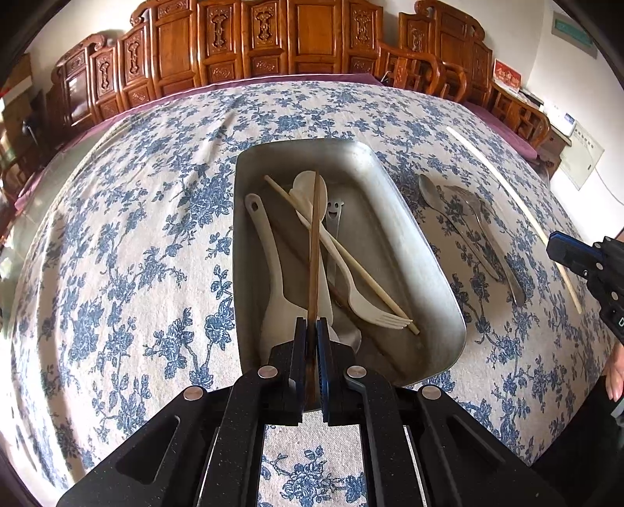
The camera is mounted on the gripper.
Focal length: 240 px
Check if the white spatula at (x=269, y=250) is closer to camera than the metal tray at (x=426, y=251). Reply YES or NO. NO
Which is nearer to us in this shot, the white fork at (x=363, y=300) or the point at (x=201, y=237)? white fork at (x=363, y=300)
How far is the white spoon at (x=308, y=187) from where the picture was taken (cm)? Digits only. 20.9
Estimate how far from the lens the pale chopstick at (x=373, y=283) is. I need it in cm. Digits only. 17.6
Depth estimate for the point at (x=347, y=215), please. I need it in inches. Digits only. 8.7
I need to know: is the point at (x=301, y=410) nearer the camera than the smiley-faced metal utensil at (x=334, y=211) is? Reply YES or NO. YES
